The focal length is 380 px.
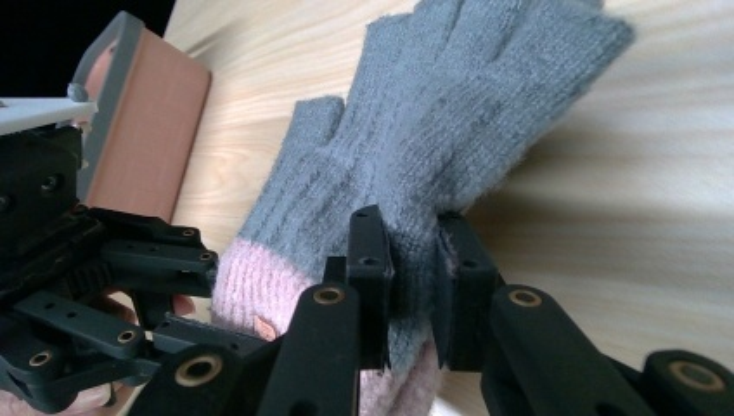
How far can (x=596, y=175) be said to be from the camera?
13.2 centimetres

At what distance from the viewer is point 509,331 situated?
61mm

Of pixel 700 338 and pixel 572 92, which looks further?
pixel 700 338

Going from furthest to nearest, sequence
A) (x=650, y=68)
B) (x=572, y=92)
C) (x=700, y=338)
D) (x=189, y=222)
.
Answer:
(x=189, y=222), (x=650, y=68), (x=700, y=338), (x=572, y=92)

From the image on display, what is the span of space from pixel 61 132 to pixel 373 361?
155 mm

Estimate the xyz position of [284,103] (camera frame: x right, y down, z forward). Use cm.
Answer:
(-6.3, -8.1, 29.1)

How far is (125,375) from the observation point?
4.93 inches

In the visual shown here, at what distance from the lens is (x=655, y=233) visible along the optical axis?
117 mm

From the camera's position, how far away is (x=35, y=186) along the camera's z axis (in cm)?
14.2

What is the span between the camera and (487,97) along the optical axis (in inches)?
3.67

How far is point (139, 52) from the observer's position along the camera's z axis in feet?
1.134

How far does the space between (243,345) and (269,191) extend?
0.061m

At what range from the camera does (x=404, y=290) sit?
9.2 cm

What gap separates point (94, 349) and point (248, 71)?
28.5cm

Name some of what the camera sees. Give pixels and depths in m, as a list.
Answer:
- grey knit (450, 130): 0.096 m

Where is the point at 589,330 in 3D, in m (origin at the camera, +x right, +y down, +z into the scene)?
(0.073, 0.040, 0.122)

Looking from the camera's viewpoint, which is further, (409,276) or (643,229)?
(643,229)

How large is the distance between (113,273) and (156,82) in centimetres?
26.0
